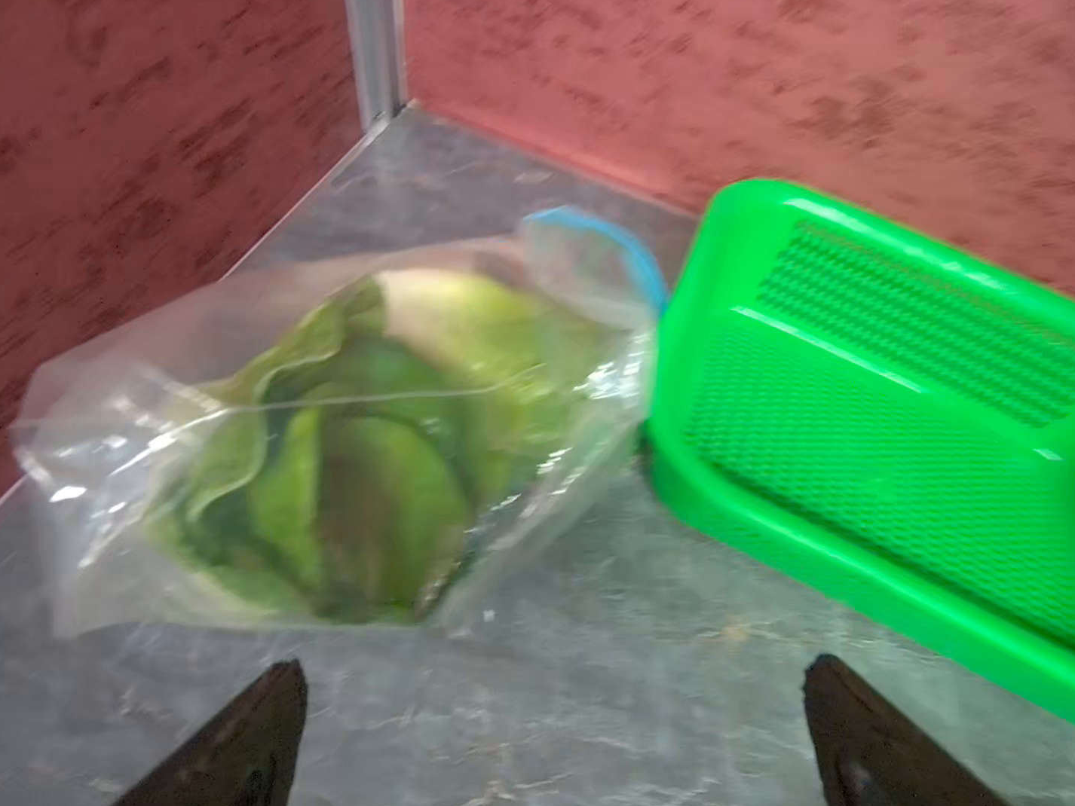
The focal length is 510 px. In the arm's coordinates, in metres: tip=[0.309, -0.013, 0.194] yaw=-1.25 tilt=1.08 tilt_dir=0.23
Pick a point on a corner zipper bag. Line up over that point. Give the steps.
Corner zipper bag: pixel (94, 417)
Where the gripper would land: (488, 737)
Gap right in the picture ≈ -0.108 m
Gap up in the picture ≈ 0.050 m
Picture right, in the arm's axes = (cos(yaw), sin(yaw)) = (cos(-1.25), sin(-1.25)) = (0.315, -0.949)
Picture up, in the arm's axes = (-sin(yaw), cos(yaw)) = (0.949, 0.315)
Move = gap right · picture right + gap up · picture up = -0.108 · (0.315, -0.949) + 0.050 · (0.949, 0.315) = (0.013, 0.118) m
Goal = tip + move = (0.309, -0.013) + (0.013, 0.118) = (0.322, 0.105) m
Distance to move = √(0.013² + 0.118²) = 0.119 m
Lined up to begin with (within 0.02 m)? 0.119 ≥ 0.02, so no
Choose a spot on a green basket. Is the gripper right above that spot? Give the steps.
Green basket: pixel (932, 417)
Where the gripper would land: (488, 737)
Gap right in the picture ≈ 0.334 m
Gap up in the picture ≈ 0.203 m
Picture right, in the arm's axes = (cos(yaw), sin(yaw)) = (cos(-1.25), sin(-1.25)) = (0.315, -0.949)
Picture up, in the arm's axes = (-sin(yaw), cos(yaw)) = (0.949, 0.315)
Move = gap right · picture right + gap up · picture up = 0.334 · (0.315, -0.949) + 0.203 · (0.949, 0.315) = (0.298, -0.253) m
Goal = tip + move = (0.309, -0.013) + (0.298, -0.253) = (0.607, -0.266) m
Distance to move = √(0.298² + (-0.253)²) = 0.391 m
Lined up (within 0.02 m)? 0.391 ≥ 0.02, so no
